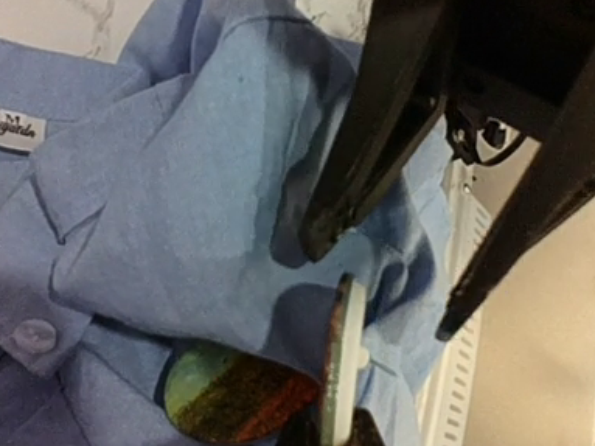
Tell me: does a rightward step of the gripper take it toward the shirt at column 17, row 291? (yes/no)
no
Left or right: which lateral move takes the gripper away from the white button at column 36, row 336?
right
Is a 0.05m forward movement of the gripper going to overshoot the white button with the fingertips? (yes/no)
yes
